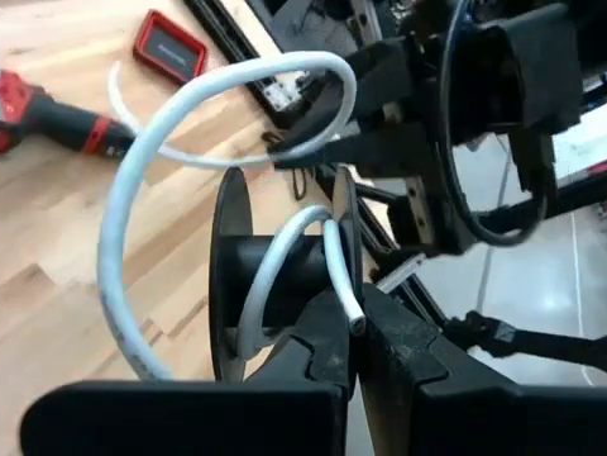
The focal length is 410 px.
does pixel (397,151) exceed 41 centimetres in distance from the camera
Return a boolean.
False
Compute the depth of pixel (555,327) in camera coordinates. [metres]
Somewhere near 3.624 metres.
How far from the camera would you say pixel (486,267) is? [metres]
That's 3.040 metres.
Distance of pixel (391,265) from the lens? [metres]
It's roughly 0.873 metres from the lens.
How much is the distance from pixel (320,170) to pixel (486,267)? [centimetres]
approx 260.0 centimetres
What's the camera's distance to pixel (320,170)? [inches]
33.3 inches or so.
